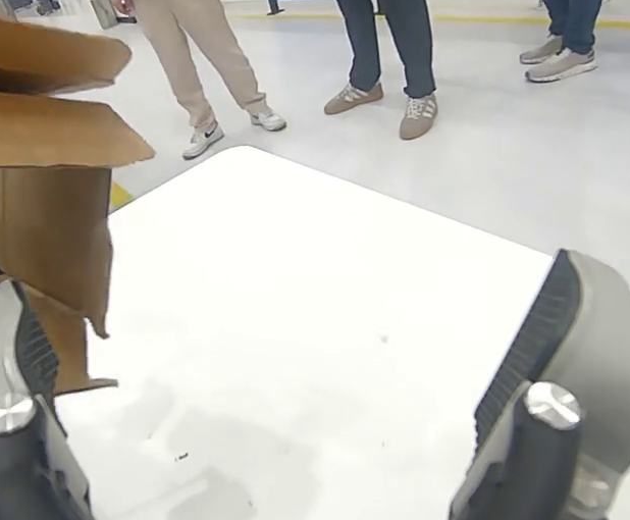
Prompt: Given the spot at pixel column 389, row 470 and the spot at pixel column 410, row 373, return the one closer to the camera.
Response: the spot at pixel column 389, row 470

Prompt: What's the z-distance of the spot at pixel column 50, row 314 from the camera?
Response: 0.186 meters

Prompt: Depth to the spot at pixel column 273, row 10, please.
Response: 4.718 meters

